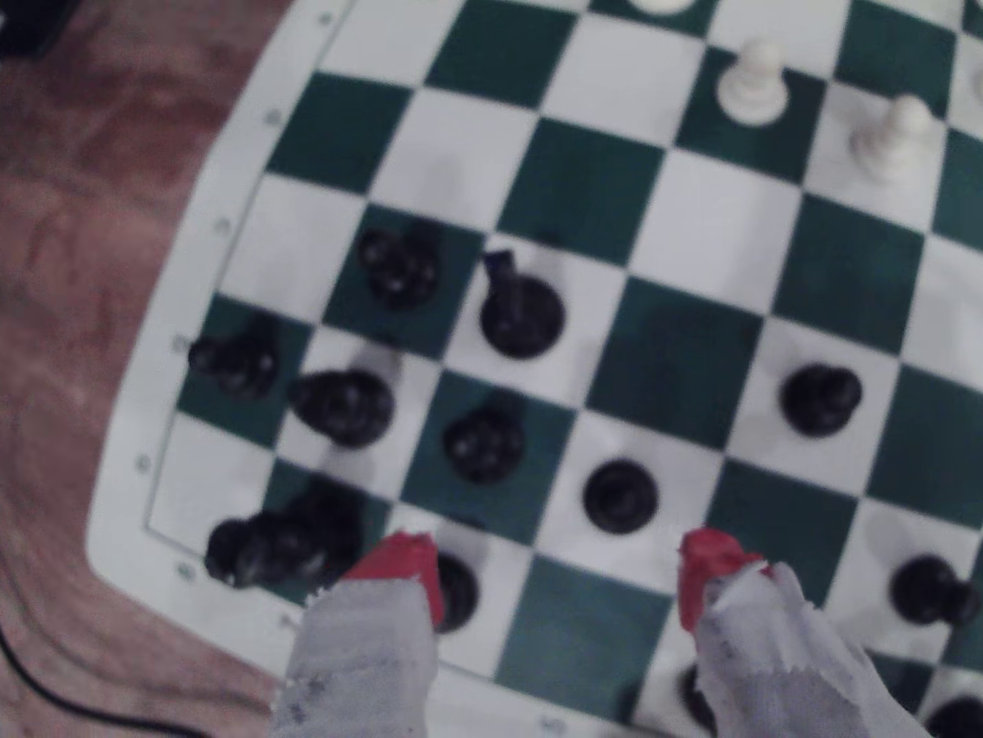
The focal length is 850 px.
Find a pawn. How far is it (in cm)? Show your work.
Location: (620, 495)
Edge pixels: (593, 524), (647, 470)
Size in the image = sqrt((647 - 593)^2 + (524 - 470)^2) = 76 px
Physical size ≈ 1.7 cm
Depth = focal length * physical size / size in the image = 850 * 1.7 / 76 = 19.0 cm
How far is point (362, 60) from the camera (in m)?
0.220
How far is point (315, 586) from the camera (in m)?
0.204
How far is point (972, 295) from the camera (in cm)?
20.6
